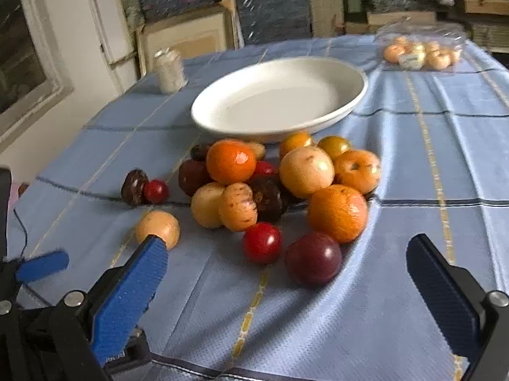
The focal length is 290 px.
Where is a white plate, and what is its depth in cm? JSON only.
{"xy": [270, 100], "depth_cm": 44.9}
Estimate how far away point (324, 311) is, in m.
0.18
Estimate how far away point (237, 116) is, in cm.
42.3
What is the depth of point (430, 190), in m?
0.25
